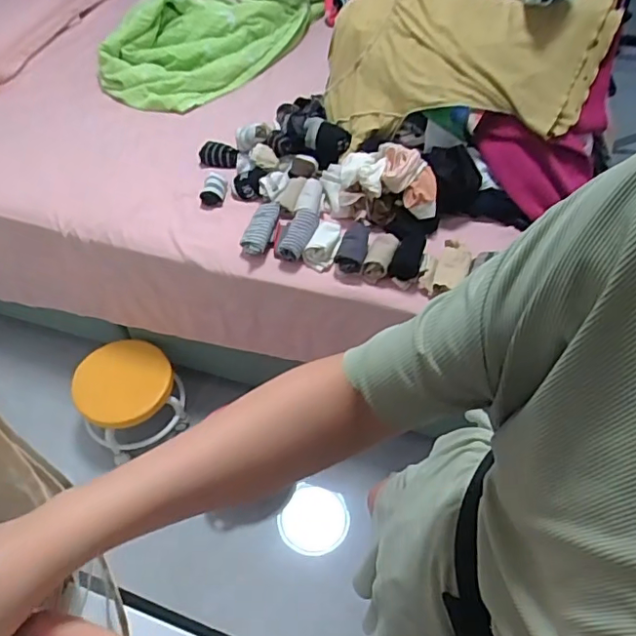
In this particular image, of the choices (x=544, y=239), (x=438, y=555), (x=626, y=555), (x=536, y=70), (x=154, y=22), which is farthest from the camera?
(x=154, y=22)

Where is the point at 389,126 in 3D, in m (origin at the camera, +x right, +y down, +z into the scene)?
(0.158, -0.426, 1.250)

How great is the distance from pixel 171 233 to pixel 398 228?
50.0 centimetres

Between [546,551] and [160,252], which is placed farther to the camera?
[160,252]

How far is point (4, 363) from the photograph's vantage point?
5.589ft

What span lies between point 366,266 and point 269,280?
0.211 m

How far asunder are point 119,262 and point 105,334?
42.4 centimetres

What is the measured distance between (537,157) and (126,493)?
113.5 cm

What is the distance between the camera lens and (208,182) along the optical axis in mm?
1298

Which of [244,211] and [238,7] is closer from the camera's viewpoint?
[244,211]

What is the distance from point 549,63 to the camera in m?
1.152

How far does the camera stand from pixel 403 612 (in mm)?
463

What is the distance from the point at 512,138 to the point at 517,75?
0.116m

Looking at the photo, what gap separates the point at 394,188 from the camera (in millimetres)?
1178

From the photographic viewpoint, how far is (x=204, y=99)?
155.2 centimetres

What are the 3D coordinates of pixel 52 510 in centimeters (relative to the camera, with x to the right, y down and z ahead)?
(-14.5, 10.5, 28.7)

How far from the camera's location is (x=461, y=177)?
1.213 meters

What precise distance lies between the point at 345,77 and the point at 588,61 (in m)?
0.499

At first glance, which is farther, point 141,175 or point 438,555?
point 141,175

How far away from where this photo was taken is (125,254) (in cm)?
123.7

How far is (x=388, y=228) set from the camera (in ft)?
3.863

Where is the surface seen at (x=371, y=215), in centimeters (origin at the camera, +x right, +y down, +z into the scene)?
(11.4, -22.3, 120.9)

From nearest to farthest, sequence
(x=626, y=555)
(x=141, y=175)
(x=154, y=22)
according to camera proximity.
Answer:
1. (x=626, y=555)
2. (x=141, y=175)
3. (x=154, y=22)
